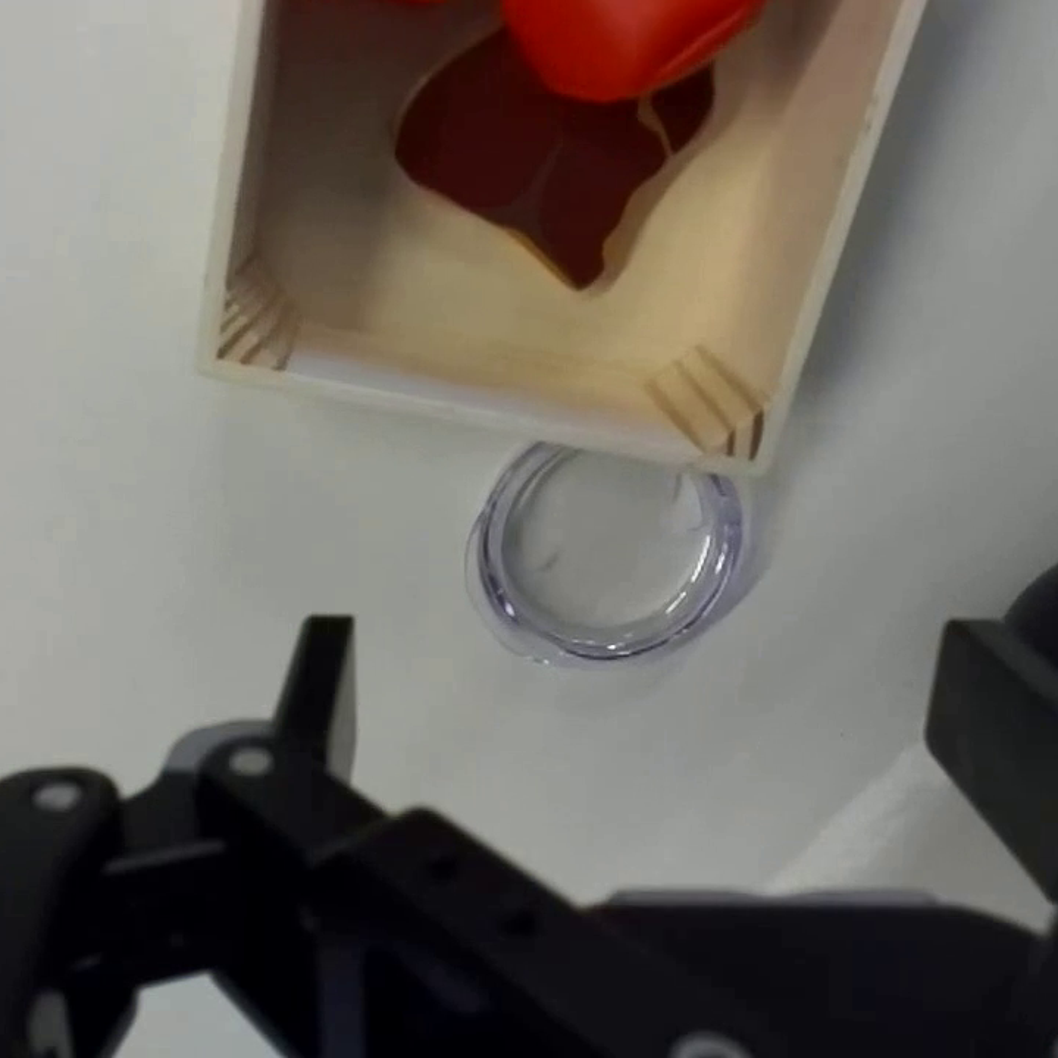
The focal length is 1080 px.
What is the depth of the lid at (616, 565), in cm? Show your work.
Physical span: about 8.7 cm
Endpoints: (471, 540), (747, 588)
Span in pixels = sqrt((747 - 471)^2 + (588 - 540)^2) = 280 px
Distance = focal length * physical span / span in pixels = 1080 * 8.7 / 280 = 33.6 cm
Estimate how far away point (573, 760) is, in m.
0.349
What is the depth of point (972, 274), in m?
0.298
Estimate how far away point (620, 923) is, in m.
0.092
